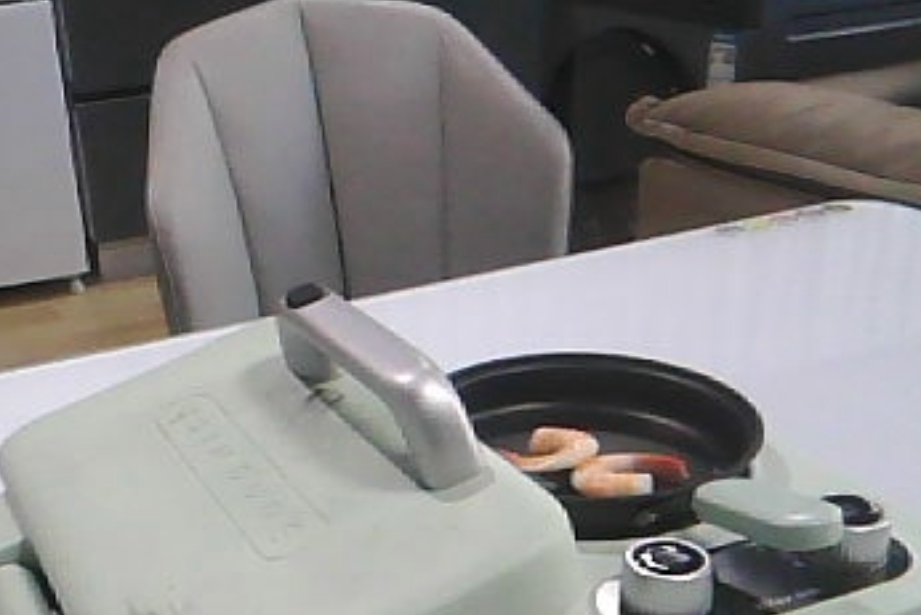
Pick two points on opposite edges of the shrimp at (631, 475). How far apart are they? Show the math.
Physical size: about 5.2 cm
Opposite edges: (573, 475), (688, 475)
Apparent size = 688 - 573 = 115 px
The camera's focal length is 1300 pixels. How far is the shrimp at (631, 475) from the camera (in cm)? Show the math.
Depth = focal length * physical size / apparent size = 1300 * 5.2 / 115 = 58.8 cm
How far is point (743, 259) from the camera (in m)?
1.04
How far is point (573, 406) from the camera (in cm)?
67.6
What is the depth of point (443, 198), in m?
1.49
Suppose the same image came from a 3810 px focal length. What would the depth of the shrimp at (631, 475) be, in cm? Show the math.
Depth = focal length * physical size / apparent size = 3810 * 5.2 / 115 = 172.3 cm
